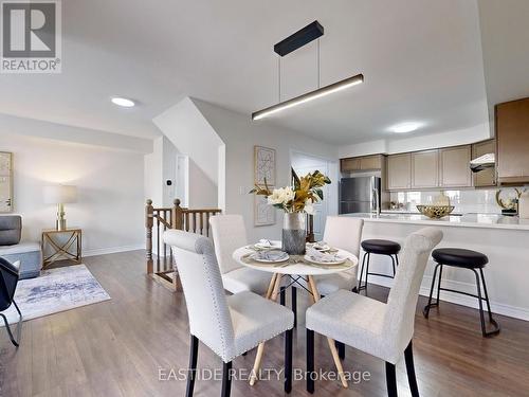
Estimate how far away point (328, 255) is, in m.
1.678
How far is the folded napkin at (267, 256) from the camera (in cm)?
170.5
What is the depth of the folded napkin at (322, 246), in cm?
206.2
